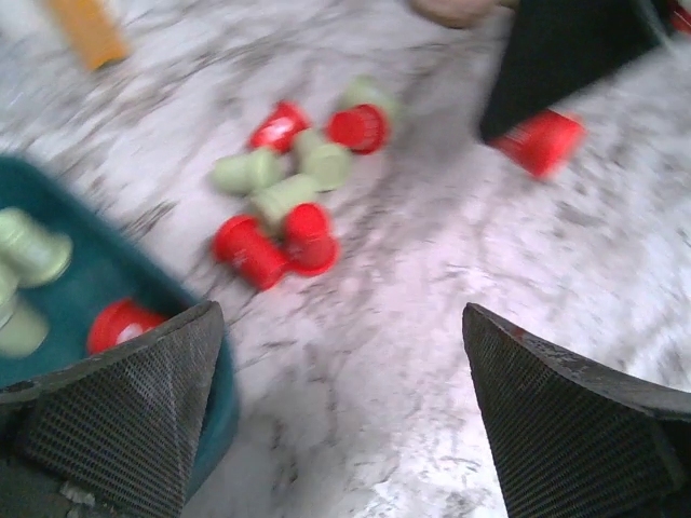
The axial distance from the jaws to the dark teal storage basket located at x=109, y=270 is 9cm.
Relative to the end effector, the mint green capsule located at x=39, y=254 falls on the left.
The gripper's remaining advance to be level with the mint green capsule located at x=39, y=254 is 9cm.
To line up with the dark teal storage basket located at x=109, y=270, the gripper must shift left.
